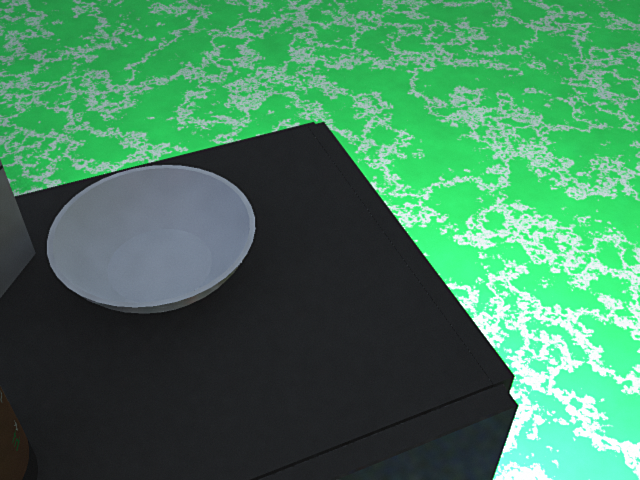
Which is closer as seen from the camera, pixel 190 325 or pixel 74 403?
pixel 74 403

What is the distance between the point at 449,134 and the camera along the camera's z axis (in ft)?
4.828

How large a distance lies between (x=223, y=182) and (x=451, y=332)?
155 millimetres

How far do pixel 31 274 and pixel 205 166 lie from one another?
5.19 inches

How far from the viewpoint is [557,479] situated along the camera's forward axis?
0.943 metres

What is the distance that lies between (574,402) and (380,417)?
2.494 feet

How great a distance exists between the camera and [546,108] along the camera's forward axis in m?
1.539

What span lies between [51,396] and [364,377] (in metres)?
0.154

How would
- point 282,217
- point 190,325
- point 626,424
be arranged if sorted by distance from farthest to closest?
point 626,424 → point 282,217 → point 190,325

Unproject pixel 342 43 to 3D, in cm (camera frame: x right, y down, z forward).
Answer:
(5.3, -46.0, 172.5)

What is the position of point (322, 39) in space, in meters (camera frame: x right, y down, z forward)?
(0.006, -0.472, 1.738)

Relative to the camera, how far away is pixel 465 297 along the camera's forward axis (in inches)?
45.79

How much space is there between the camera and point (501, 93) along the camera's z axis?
62.13 inches

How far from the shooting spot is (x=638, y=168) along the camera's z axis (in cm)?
139.8

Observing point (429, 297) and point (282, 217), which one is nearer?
point (429, 297)

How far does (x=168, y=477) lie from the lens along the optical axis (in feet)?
1.084

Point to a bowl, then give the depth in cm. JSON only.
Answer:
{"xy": [151, 238], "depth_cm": 43.4}

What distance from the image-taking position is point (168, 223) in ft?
1.446
